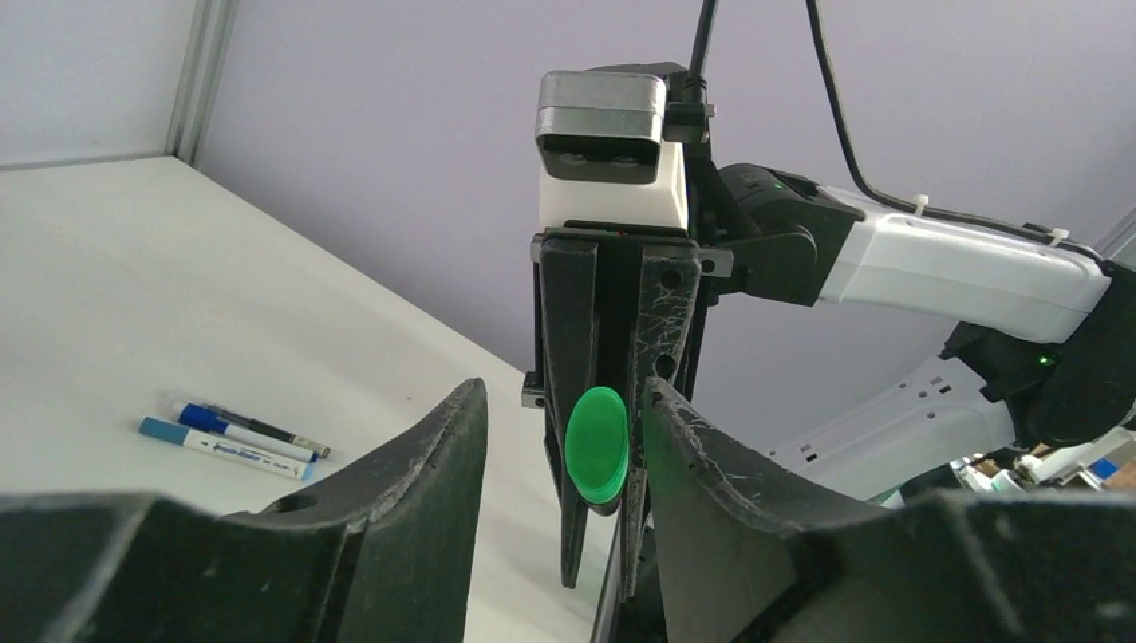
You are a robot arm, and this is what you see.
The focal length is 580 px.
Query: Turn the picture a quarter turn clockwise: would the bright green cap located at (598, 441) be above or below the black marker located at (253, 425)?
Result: Below
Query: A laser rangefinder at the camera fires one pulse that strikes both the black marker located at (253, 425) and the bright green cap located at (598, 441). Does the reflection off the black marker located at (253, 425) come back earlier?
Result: No
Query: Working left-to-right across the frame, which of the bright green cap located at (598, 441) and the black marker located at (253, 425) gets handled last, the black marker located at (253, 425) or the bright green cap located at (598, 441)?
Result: The bright green cap
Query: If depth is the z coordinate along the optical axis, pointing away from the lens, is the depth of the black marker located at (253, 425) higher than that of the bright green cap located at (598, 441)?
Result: Yes
